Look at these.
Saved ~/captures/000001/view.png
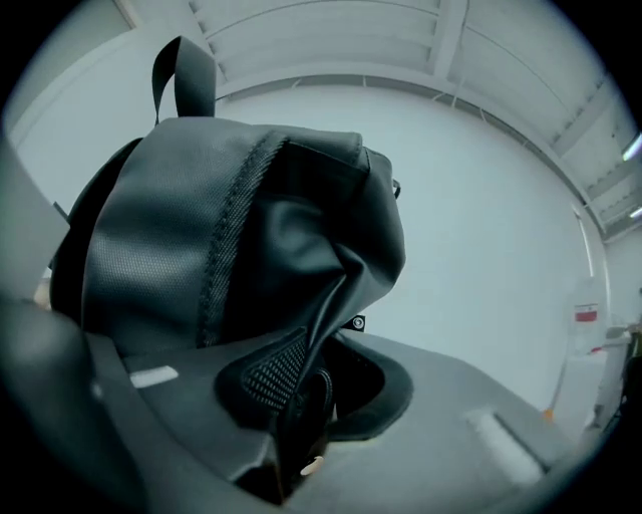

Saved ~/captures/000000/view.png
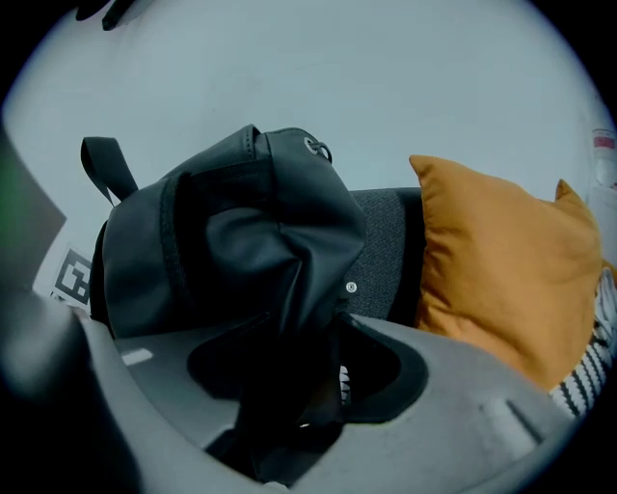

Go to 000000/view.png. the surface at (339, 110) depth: 9.8 inches
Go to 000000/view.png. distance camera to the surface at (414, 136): 9.6 inches
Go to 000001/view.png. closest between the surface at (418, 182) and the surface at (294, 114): the surface at (418, 182)
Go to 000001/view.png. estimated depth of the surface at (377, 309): 16.2 inches
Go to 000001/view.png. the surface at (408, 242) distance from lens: 18.4 inches
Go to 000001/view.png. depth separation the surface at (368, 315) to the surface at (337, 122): 9.5 inches
